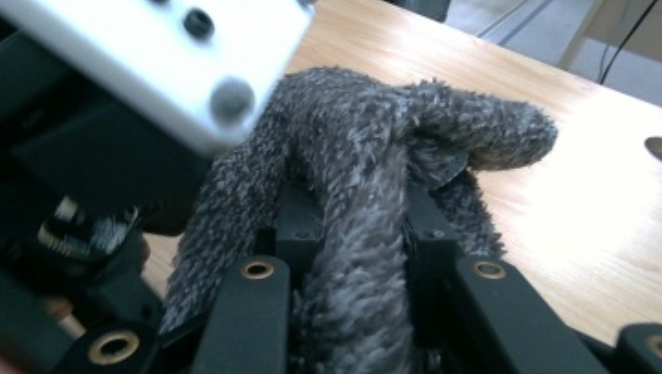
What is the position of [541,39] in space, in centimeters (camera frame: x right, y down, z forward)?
(91.7, -64.4, 175.4)

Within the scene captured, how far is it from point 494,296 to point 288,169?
0.182 ft

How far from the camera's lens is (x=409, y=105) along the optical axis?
0.088 metres

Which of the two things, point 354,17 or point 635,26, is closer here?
point 354,17

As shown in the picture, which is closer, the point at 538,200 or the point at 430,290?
the point at 430,290

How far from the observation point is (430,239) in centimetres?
7.5

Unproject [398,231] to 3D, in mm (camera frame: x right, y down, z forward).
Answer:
(13, 9, 78)

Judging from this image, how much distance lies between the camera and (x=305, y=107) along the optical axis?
0.101m

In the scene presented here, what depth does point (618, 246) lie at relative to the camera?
0.286 m

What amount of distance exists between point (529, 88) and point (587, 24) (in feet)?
4.093

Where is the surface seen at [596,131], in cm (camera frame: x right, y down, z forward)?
(25.3, -5.4, 38.7)

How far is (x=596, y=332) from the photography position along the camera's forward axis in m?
0.237

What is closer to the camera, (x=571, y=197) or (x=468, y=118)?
(x=468, y=118)

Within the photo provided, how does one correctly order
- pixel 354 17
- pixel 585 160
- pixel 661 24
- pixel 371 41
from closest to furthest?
1. pixel 585 160
2. pixel 371 41
3. pixel 354 17
4. pixel 661 24

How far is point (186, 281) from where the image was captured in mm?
91

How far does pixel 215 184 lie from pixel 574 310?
0.786ft

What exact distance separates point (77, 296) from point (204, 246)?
5.5 centimetres

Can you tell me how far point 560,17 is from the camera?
188.4 centimetres

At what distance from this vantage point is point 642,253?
284mm

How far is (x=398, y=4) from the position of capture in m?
1.537

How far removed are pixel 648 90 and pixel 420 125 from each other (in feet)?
5.519

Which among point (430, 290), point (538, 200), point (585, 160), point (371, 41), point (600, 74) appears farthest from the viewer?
point (600, 74)

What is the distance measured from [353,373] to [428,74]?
40.5cm
